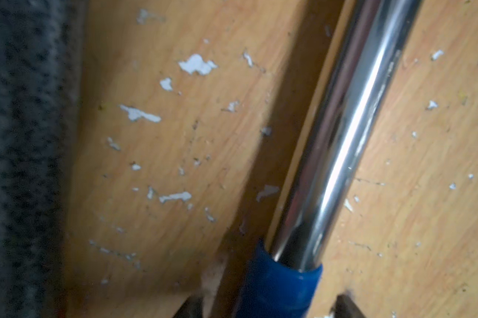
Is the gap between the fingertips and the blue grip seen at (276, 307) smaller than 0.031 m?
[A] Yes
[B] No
A
